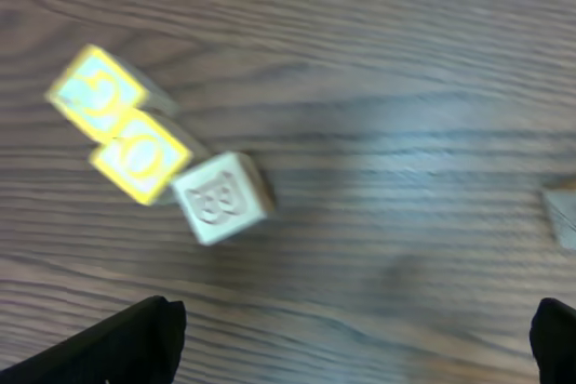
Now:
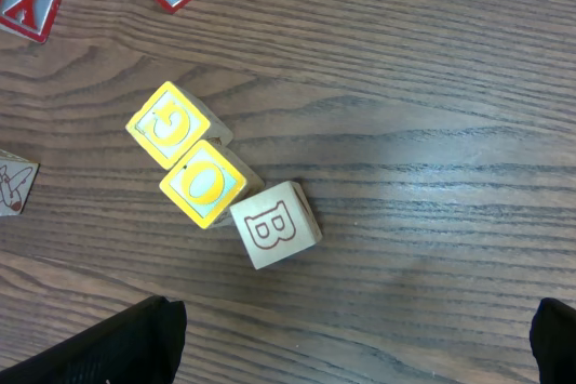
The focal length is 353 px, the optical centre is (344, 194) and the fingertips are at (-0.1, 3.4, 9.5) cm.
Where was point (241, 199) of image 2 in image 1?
[185, 173]
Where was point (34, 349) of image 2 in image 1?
out of view
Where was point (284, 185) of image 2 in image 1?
[229, 156]
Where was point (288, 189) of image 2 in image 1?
[233, 161]
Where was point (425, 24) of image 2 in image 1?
out of view
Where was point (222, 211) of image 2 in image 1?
[165, 186]
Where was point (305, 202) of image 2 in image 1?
[255, 174]
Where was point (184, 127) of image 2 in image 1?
[115, 96]
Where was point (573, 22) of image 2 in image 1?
out of view
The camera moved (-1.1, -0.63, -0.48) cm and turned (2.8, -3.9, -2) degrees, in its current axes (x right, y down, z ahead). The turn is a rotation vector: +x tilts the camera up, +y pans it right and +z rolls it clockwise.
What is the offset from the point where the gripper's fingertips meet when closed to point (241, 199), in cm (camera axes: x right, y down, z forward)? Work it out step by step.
In image 1: (185, 173)
Lens distortion: small
With the camera's turn undone = (185, 173) rotated by (-2.8, 3.9, 2) degrees = (214, 186)
Parallax in x = 214 - 241 = -27 px
Pixels from centre = 214 - 344 = -130 px
Depth = (focal length * move right - pixels from centre * move ahead) / parallax = (353 * (-1.1) - (-130) * (-0.48)) / (-27) = (-388.3 - 62.4) / (-27) = -450.7 / (-27) = 16.7 cm
Right of the camera = (x - centre x) * depth / focal length = (241 - 344) * 16.7 / 353 = -4.9 cm
Down from the camera = (y - centre y) * depth / focal length = (199 - 194) * 16.7 / 353 = 0.2 cm
Offset = (right, down, depth) - fingertips = (-4.9, 0.2, 16.7) - (-0.1, 3.4, 9.5) = (-4.8, -3.2, 7.2) cm
Would closing now pinch that exact spot? no
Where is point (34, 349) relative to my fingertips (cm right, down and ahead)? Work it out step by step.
In image 1: out of view, so can't triangulate
Estimated depth ~ 18.8 cm
Right of the camera ~ -16.8 cm
Down from the camera ~ 8.4 cm
Offset = (right, down, depth) - fingertips = (-16.8, 8.4, 18.8) - (-0.1, 3.4, 9.5) = (-16.7, 5.0, 9.3) cm
Would closing now pinch that exact spot? no
